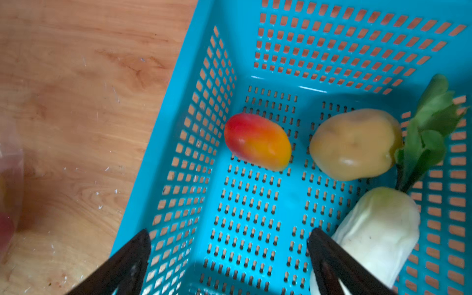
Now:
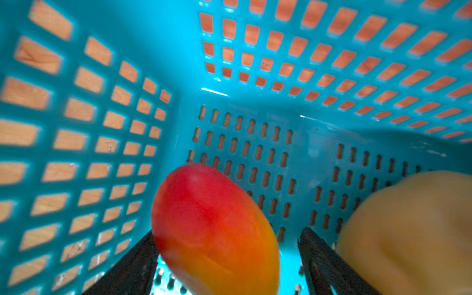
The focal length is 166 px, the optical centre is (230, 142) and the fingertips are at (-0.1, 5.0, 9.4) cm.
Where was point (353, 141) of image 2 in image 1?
[330, 99]
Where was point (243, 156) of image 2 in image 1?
[272, 108]
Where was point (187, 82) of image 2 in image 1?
[243, 73]
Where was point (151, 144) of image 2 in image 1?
[224, 101]
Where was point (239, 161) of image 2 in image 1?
[270, 111]
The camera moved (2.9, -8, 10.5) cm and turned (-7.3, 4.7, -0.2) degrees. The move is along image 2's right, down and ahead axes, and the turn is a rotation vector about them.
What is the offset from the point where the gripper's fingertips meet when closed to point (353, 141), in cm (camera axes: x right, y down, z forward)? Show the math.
Match in image 1: (330, 99)
Lens distortion: small, but non-square pixels can throw off triangulation
Depth ≈ 11.5 cm
Right of the camera = (x - centre x) × depth / focal length = (353 - 230) × 11.5 / 166 = 8.5 cm
Down from the camera = (y - centre y) × depth / focal length = (141 - 142) × 11.5 / 166 = -0.1 cm
From the fingertips = (right, down, depth) - fingertips = (8.5, -0.1, 11.5) - (-0.1, 5.0, 9.4) = (8.6, -5.1, 2.1) cm
Between the fingers? no
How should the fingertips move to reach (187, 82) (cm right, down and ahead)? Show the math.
Match in image 1: (243, 73)
Lens distortion: small
With the camera's turn undone = (243, 73) rotated by (7.3, -4.7, 0.2) degrees = (230, 47)
Disparity in x = 230 - 187 = 43 px
Pixels from centre = 230 - 230 = 0 px
Depth = (focal length × move right - pixels from centre × move ahead) / disparity = (166 × 2.9 - 0 × 10.5) / 43 = (481.4 - 0) / 43 = 481.4 / 43 = 11.2 cm
Right of the camera ≈ -2.9 cm
Down from the camera ≈ -3.8 cm
From the fingertips = (right, down, depth) - fingertips = (-2.9, -3.8, 11.2) - (-0.1, 5.0, 9.4) = (-2.8, -8.8, 1.8) cm
Between the fingers? no
